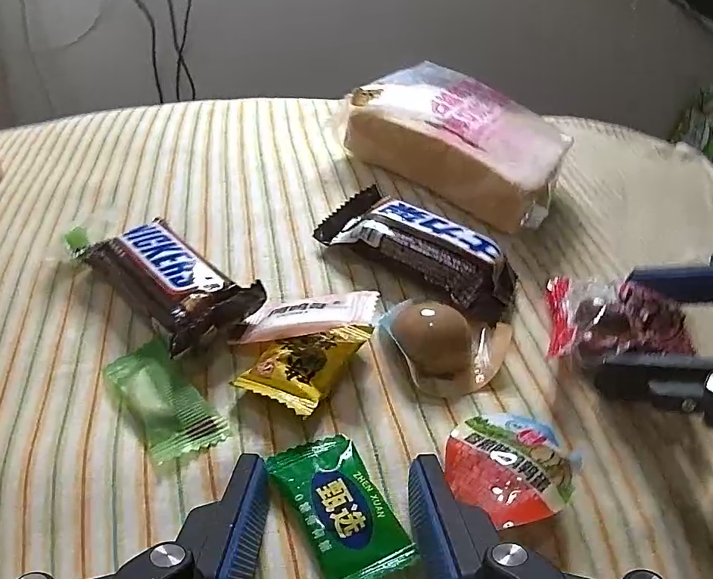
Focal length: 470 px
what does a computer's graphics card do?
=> it handles drawing images and video so they can be shown on a screen.
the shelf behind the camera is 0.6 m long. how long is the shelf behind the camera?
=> 0.6 m
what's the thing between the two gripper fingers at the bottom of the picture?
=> it's a candy in a shiny green wrapper.
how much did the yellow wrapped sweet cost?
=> can't tell from the photo
How far off is the dark green candy at (x=344, y=515) from whoever took this picture? Answer in m.
=> 0.106
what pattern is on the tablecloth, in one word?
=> striped
